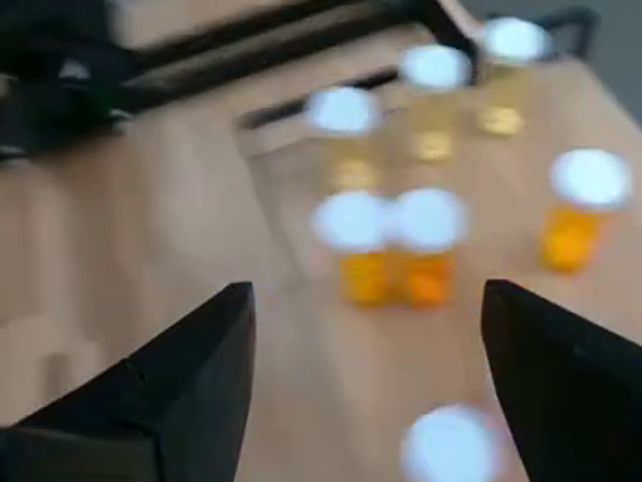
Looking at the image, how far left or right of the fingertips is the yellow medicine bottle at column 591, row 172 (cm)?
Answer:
right 9.4 cm
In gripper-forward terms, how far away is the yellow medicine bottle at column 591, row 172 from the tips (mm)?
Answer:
roughly 124 mm
